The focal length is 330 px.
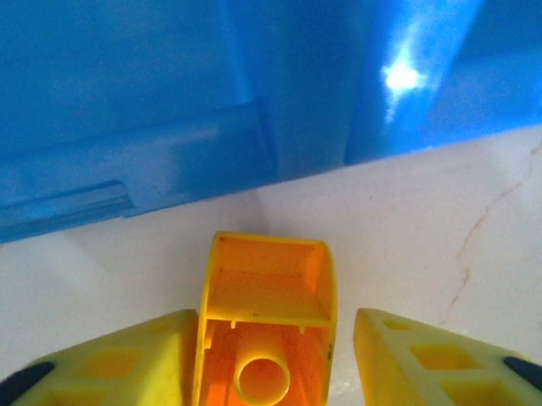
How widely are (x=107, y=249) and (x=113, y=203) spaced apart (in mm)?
61

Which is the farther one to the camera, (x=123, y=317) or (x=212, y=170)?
(x=123, y=317)

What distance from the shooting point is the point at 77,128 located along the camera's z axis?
10.7cm

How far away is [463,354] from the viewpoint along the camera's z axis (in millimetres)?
67

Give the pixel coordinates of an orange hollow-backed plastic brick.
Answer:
(268, 326)

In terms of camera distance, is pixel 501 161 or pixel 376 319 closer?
pixel 376 319

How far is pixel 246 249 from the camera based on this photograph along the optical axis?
0.308ft

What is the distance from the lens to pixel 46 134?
0.350ft

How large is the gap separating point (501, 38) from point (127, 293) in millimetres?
156

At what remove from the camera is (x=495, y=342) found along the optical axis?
0.406ft

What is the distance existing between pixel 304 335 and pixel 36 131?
0.104m

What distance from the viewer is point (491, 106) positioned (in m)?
0.060

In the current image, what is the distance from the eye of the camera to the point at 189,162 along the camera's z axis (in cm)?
5.7

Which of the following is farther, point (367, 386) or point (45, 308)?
point (45, 308)

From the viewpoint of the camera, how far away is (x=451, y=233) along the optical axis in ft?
0.393

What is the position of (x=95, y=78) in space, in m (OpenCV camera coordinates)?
(-0.057, -0.040, 0.106)

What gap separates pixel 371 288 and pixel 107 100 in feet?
0.361

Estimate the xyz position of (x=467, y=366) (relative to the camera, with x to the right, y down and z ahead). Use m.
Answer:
(0.039, 0.033, 0.065)
